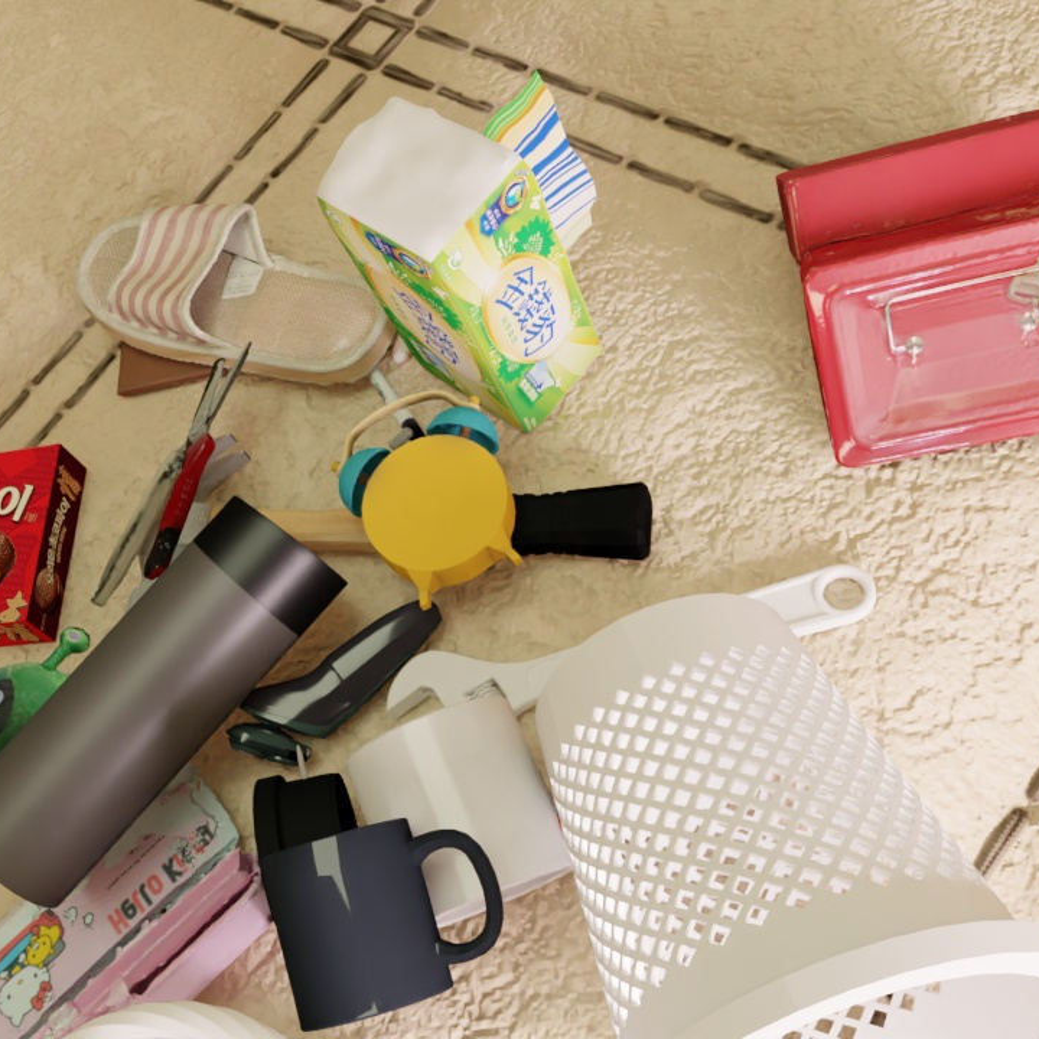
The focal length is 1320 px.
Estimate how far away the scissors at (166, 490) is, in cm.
82.7
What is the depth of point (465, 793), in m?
0.63
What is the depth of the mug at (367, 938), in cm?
59.8
